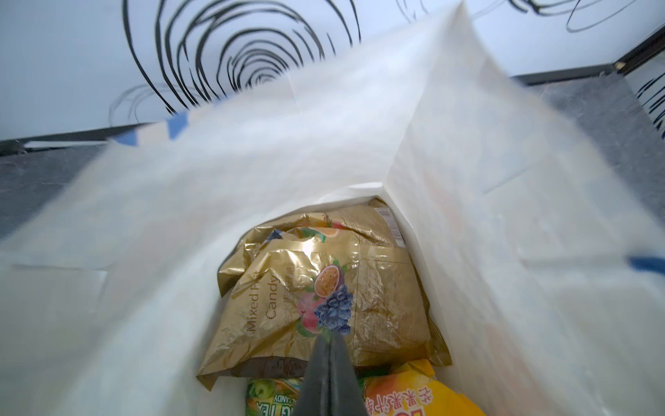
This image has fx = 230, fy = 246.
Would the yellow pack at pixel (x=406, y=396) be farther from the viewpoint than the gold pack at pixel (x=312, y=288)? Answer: No.
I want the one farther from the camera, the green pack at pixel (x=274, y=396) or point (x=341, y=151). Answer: green pack at pixel (x=274, y=396)
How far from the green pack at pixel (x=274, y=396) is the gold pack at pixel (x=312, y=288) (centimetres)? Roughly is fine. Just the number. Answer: 10
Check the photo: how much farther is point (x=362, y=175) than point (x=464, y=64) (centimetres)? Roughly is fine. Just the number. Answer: 16
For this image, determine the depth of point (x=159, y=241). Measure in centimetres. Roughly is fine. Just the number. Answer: 15
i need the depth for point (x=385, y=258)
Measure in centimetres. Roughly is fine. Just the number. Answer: 25
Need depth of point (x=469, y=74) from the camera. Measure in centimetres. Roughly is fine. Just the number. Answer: 10
